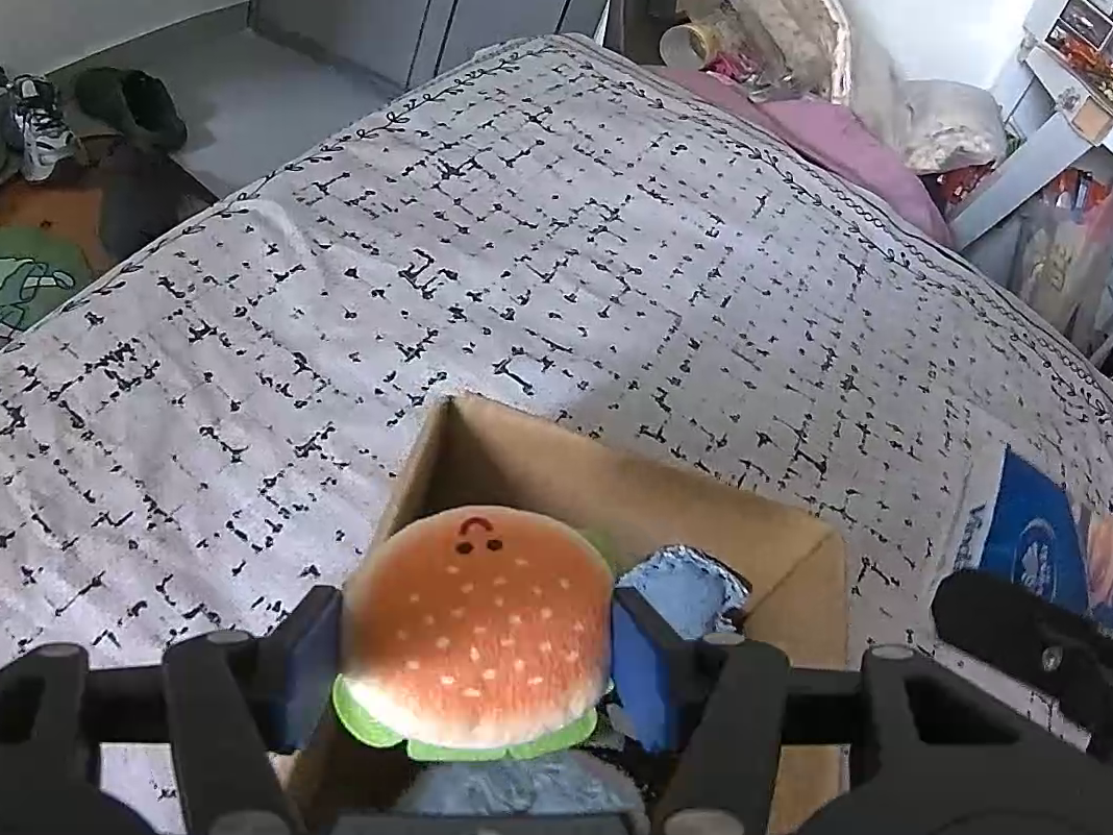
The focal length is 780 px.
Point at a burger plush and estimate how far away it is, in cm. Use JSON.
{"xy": [476, 618], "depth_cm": 13.0}
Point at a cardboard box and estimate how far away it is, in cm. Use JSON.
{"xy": [476, 449], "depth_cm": 27.3}
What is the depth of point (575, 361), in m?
0.41
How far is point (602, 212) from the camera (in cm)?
52.1
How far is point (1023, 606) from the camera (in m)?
0.13
